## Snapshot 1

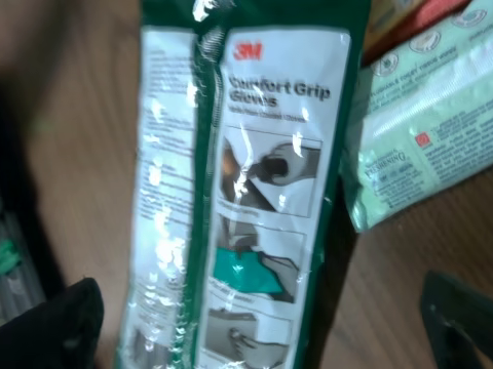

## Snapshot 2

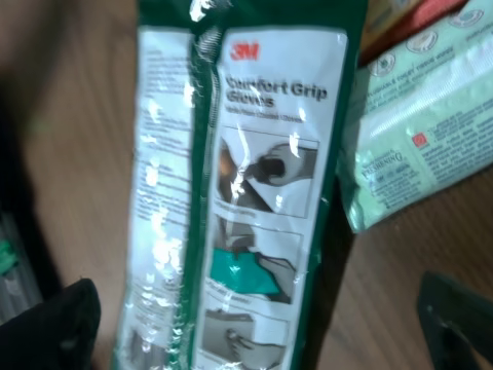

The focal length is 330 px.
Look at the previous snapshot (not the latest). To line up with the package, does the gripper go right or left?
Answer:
right
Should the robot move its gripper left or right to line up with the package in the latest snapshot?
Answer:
right
